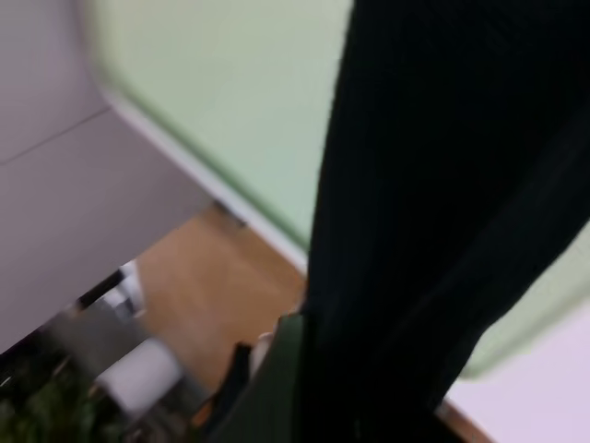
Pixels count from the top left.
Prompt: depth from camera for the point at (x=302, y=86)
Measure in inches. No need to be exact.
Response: It's about 13 in away.

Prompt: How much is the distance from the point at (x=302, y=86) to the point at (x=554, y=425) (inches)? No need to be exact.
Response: 11 in

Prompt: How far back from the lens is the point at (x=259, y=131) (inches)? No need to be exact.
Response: I'd estimate 15 in.

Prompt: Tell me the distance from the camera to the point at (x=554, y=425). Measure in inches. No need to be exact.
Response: The depth is 15 in.

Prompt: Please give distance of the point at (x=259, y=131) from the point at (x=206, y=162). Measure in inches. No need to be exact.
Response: That's roughly 3 in.

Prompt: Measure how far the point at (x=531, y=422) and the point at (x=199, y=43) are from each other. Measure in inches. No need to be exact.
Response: Approximately 14 in.

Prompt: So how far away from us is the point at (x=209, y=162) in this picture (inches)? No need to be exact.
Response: Estimated at 17 in.

